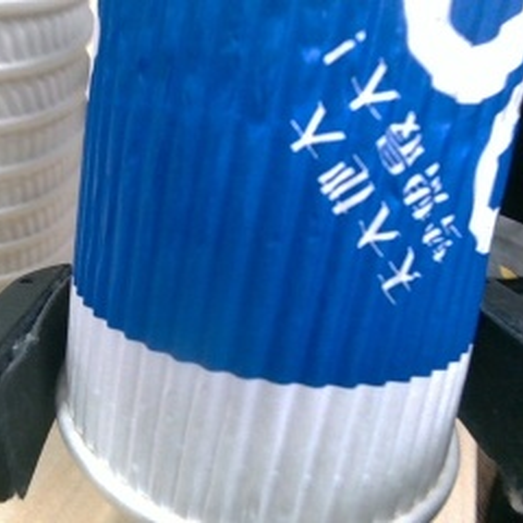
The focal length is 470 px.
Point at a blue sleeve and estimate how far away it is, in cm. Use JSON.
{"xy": [264, 197], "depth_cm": 4.9}
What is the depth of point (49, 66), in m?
0.120
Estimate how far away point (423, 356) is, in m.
0.056
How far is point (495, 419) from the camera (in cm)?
7.3
